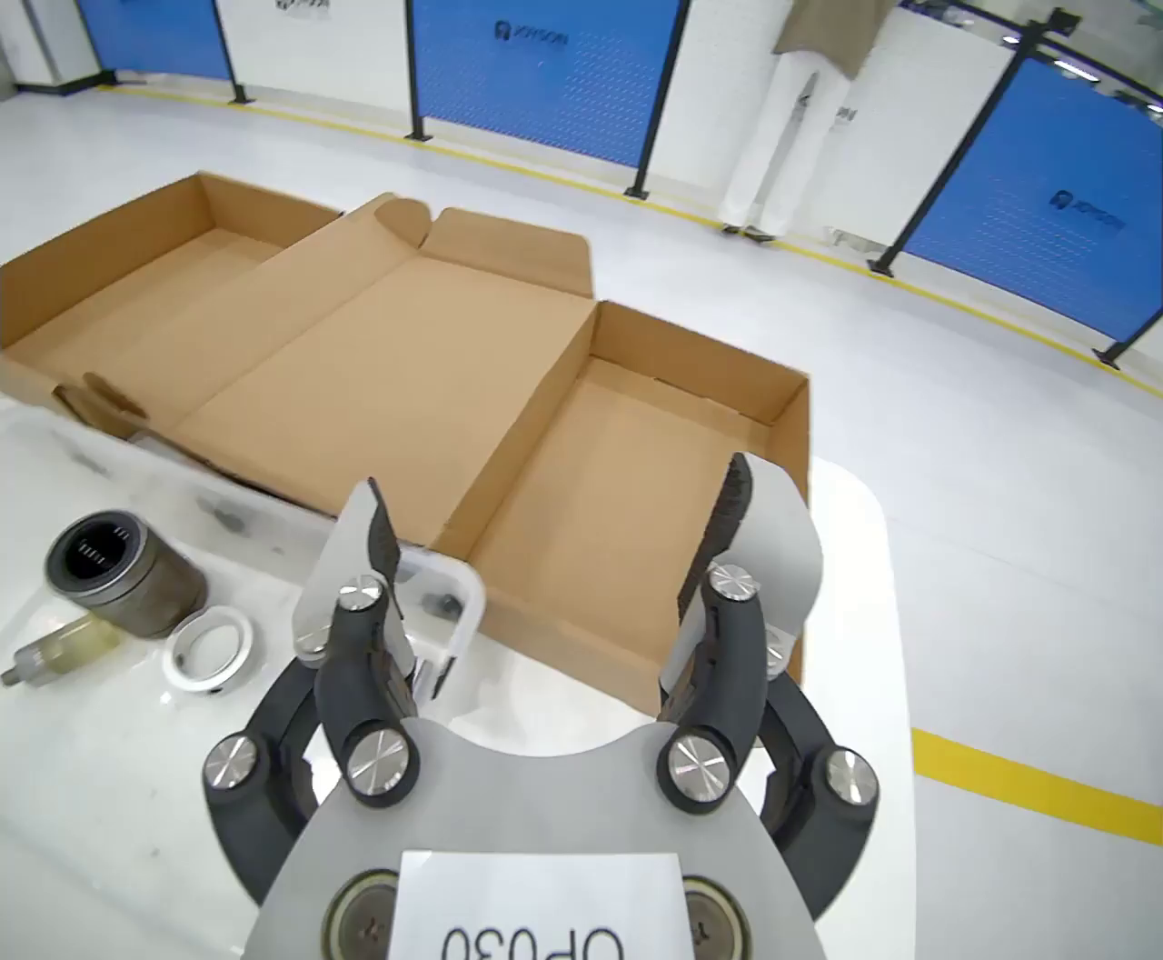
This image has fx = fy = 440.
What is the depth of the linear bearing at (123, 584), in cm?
22.4
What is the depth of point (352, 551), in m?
0.098
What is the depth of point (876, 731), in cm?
27.7
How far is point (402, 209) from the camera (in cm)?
45.4
